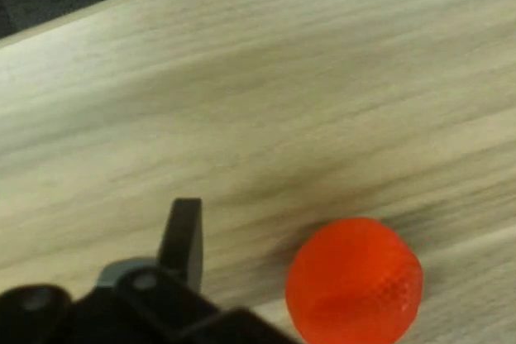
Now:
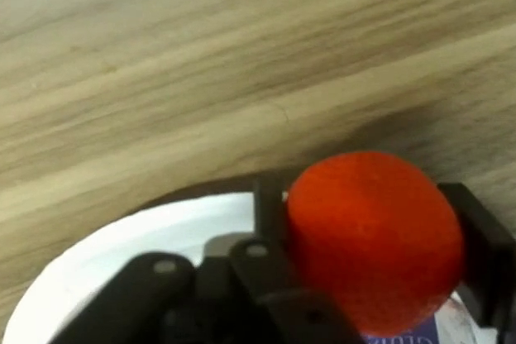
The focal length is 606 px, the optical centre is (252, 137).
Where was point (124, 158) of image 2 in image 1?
out of view
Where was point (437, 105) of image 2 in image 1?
hidden
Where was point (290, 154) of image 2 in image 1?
out of view
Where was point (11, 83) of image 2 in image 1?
out of view
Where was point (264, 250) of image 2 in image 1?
on the gripper
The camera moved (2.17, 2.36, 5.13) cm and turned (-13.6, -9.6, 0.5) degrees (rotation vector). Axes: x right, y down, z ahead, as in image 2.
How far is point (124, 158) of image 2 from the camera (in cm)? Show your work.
Same point in image 1: out of view, so can't triangulate
Depth ≈ 20.0 cm
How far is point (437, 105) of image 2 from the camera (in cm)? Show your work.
Same point in image 1: hidden, so can't triangulate
Depth ≈ 17.9 cm
